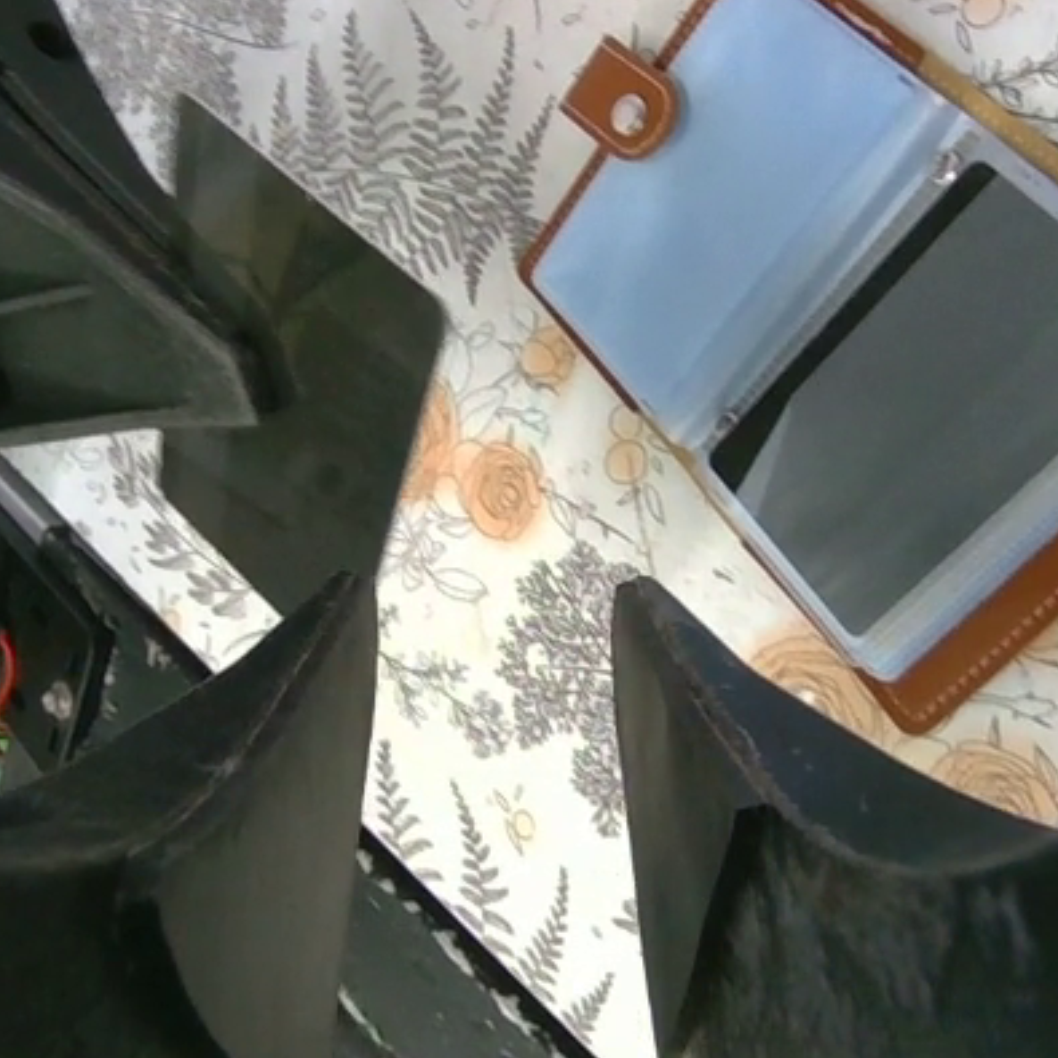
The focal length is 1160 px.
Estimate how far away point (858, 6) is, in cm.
25.3
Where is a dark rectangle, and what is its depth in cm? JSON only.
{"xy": [995, 333], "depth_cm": 22.4}
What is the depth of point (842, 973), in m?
0.05
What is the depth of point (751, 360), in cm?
25.9
